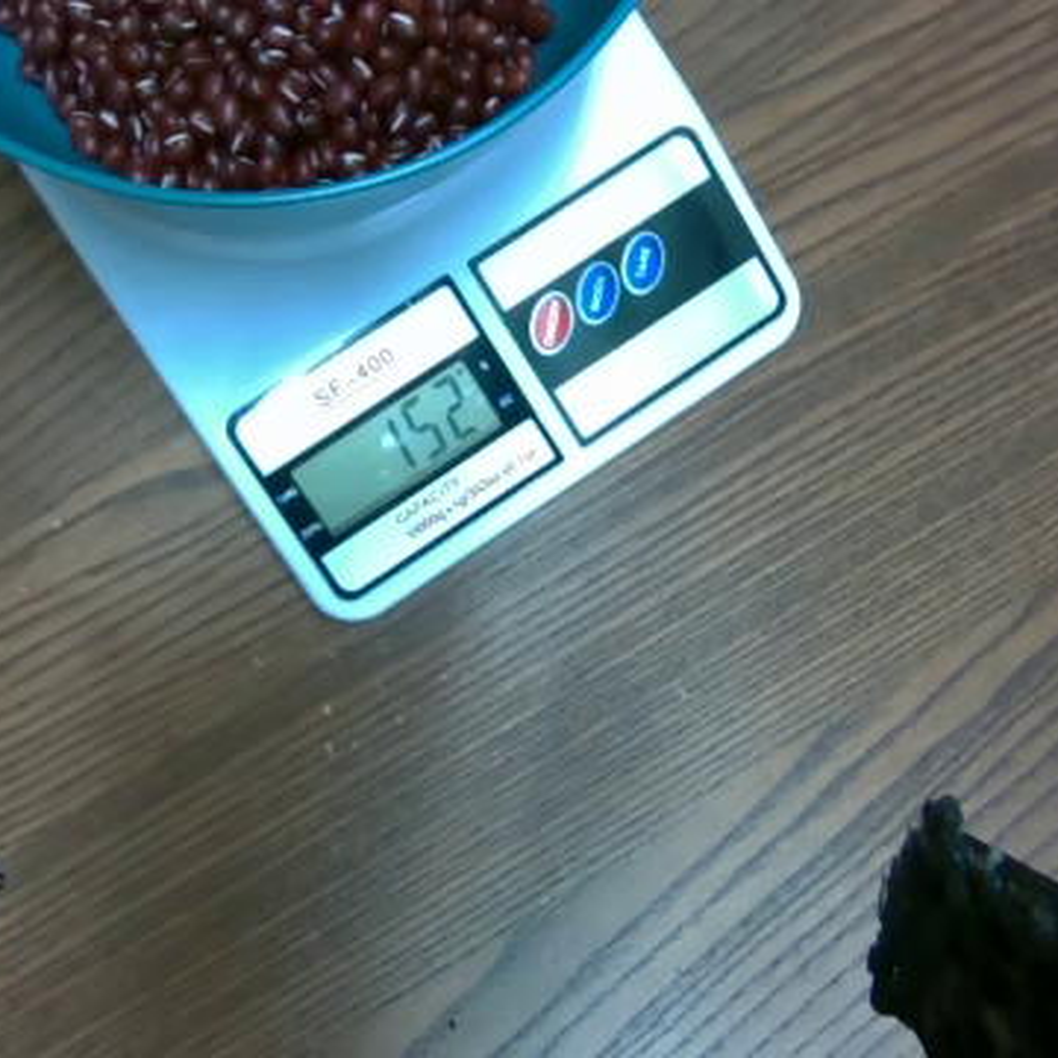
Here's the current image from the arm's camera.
What's the end-to-end length of the display at [436, 421]? A rough figure will do. Reply in plain English.
=> Roughly 0.05 m.
What width must the gripper clear to close on the display at [436, 421]? A rough figure will do. Reply in plain English.
=> I'd estimate 0.02 m.
